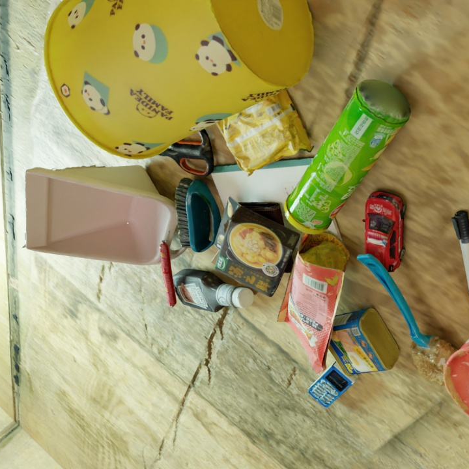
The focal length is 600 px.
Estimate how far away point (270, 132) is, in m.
0.808
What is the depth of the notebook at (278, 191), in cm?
92.1
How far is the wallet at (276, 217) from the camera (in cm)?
94.3
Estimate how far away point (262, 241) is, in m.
0.894
